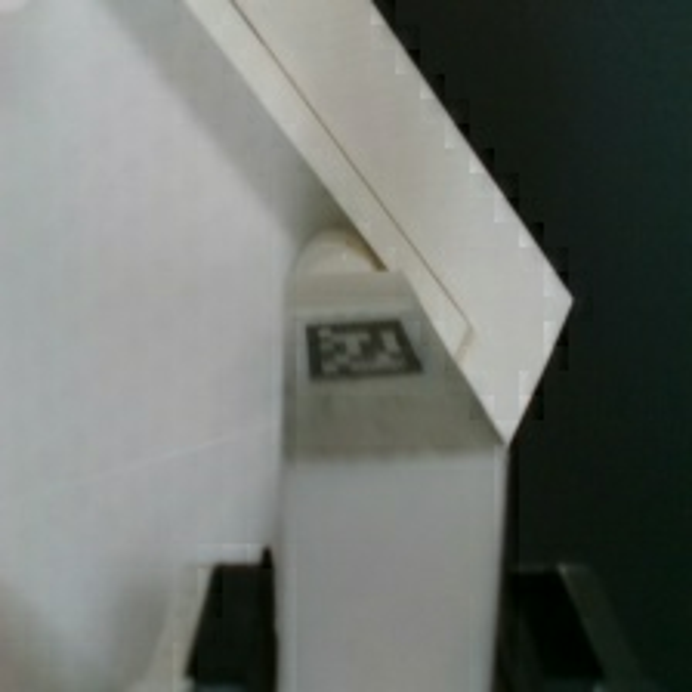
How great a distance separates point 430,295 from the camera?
13.3 cm

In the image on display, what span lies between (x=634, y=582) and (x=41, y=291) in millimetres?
211

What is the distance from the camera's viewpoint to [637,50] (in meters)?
0.156

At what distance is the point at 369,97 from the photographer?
122 mm

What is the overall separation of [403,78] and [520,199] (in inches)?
2.22

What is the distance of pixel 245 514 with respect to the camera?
6.44 inches

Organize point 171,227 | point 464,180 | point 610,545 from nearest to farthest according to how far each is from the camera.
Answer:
point 464,180, point 171,227, point 610,545

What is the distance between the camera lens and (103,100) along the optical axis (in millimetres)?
142

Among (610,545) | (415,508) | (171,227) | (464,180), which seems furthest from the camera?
(610,545)

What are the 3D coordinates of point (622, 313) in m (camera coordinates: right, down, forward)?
(0.093, -0.005, 0.167)

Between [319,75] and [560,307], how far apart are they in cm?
7.5

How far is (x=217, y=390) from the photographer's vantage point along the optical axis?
15.7cm

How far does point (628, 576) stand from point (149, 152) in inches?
7.31

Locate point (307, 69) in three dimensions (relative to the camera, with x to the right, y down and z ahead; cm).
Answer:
(-1.1, -3.8, 12.0)

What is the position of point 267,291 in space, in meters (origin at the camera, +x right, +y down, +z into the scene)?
(-0.026, -0.009, 0.153)

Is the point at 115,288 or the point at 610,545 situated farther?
the point at 610,545

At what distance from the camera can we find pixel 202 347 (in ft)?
0.507

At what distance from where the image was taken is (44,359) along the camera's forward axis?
15.2 centimetres

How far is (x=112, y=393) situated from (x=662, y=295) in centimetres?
18.3

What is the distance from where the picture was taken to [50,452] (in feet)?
0.513

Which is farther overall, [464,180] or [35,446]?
[35,446]

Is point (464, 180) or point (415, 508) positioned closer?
point (415, 508)
